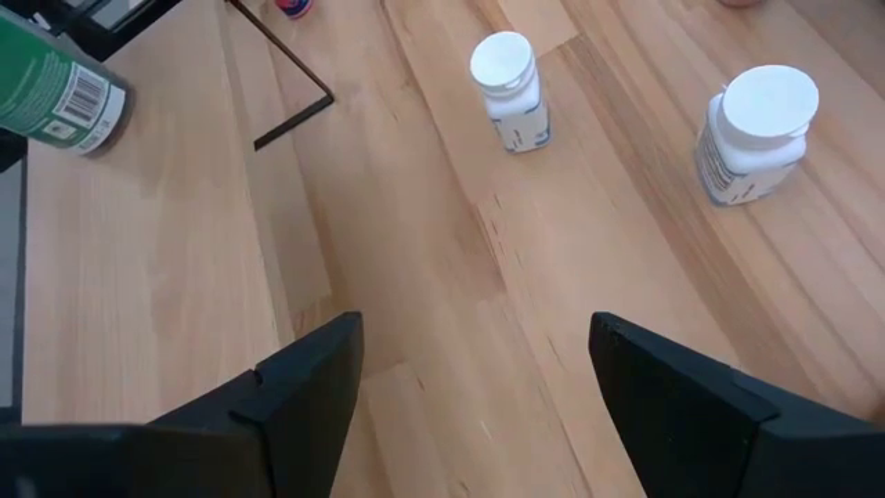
To aim at the green bottle, where should the TCP go, across and up or down? 23.8 centimetres to the left and 4.8 centimetres up, roughly.
How far ahead, along the approach direction, is the green bottle from the gripper fingers? About 18.9 centimetres, forward only.
